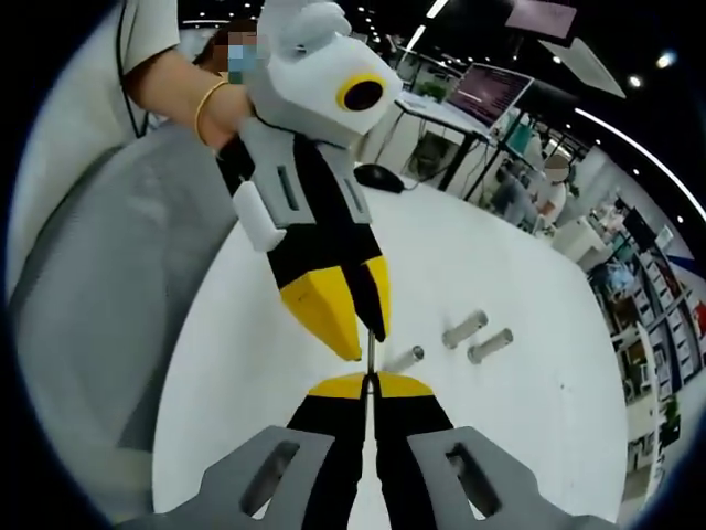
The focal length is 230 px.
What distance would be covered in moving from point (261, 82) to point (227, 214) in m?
0.243

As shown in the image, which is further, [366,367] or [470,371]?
[470,371]

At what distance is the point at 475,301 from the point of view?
0.335m

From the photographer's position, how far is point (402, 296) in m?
0.297

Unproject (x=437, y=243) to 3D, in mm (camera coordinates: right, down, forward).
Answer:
(128, -47, 396)

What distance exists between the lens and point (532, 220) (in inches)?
65.58

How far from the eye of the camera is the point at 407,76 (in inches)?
134.12

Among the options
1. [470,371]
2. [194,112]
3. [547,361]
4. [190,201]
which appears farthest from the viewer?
[547,361]

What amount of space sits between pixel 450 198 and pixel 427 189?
69 mm

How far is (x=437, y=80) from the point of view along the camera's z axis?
343.4 centimetres

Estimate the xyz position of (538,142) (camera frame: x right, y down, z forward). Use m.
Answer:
(2.875, -2.093, 2.622)

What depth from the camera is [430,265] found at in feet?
1.158

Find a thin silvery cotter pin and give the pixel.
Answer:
[372, 356]

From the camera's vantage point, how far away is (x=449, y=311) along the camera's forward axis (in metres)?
0.306

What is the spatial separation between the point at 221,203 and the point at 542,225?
2.343m

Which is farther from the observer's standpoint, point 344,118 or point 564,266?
point 564,266

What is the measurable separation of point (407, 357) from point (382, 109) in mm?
185

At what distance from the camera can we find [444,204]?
1.644 ft
